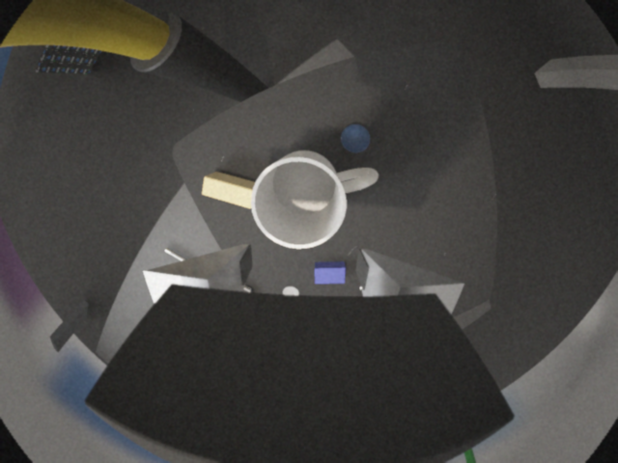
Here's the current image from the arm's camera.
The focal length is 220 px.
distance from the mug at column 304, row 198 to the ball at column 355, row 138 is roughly 4 inches
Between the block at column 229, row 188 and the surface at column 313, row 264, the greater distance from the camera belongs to the surface at column 313, row 264.
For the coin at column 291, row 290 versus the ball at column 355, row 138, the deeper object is the coin.
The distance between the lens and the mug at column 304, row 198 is 10 inches.
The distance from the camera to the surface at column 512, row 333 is 54 inches.
